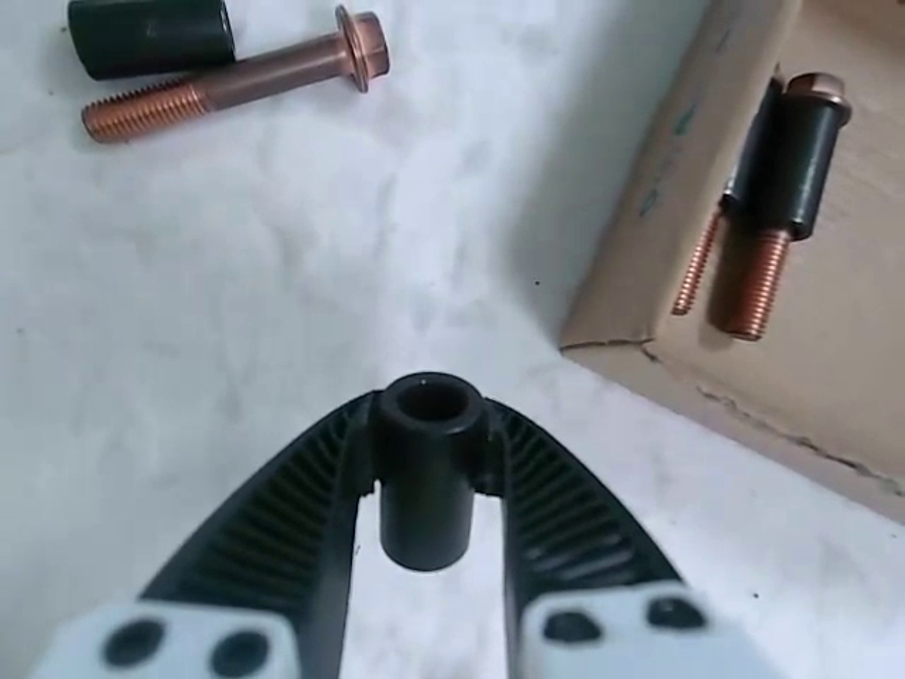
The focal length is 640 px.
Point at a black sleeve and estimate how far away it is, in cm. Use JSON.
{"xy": [426, 495], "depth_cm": 12.2}
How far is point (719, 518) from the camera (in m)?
0.17
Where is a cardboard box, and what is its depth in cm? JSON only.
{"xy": [637, 212], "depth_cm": 15.5}
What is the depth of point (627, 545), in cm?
9.1
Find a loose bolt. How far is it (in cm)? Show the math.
Location: (234, 85)
Opposite edges: (90, 103), (384, 42)
Size in pixels = sqrt((384 - 90)**2 + (103 - 42)**2) = 300 px
True size ~ 7.0 cm
Depth = focal length * true size / size in pixels = 640 * 7.0 / 300 = 14.9 cm
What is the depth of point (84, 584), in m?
0.14
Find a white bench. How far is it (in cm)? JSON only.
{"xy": [284, 283], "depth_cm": 15.8}
